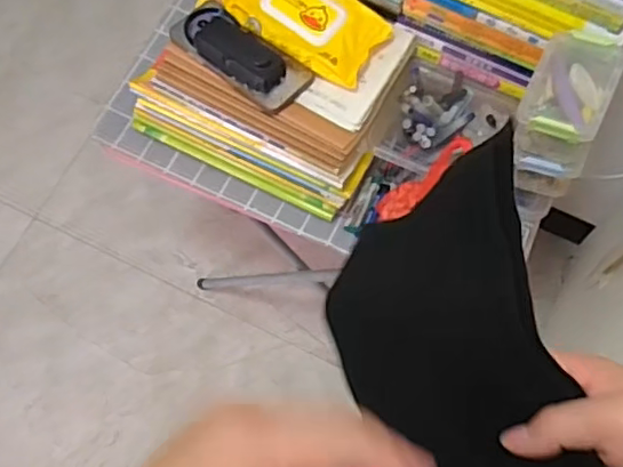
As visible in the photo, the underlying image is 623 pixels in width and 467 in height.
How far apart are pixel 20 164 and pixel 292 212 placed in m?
0.81

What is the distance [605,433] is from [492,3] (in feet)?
1.96

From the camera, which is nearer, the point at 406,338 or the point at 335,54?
the point at 406,338

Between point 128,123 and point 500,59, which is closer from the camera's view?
point 500,59

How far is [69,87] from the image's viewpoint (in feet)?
4.80

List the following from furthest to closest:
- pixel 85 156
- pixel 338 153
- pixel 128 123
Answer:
pixel 85 156 > pixel 128 123 > pixel 338 153

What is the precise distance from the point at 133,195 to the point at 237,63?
67.6cm

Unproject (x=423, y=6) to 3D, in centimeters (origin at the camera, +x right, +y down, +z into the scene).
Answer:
(13.2, -26.3, 80.2)

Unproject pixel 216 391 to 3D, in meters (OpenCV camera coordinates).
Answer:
(-0.182, 0.305, 1.238)

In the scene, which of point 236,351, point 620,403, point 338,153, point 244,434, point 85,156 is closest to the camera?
point 244,434

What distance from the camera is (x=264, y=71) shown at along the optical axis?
79.2cm

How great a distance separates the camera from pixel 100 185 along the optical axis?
139.4 cm

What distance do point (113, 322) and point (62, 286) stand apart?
0.431 feet

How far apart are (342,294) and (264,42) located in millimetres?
515

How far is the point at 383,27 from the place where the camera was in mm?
831

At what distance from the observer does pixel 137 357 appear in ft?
4.14

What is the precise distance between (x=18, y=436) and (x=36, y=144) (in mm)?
603

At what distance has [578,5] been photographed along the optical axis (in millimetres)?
719

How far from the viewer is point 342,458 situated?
206mm

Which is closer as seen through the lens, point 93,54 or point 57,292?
point 57,292

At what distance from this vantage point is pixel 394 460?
214mm

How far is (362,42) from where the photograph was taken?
2.687 feet

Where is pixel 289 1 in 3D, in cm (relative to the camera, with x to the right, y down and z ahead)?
(-2.5, -27.5, 82.6)
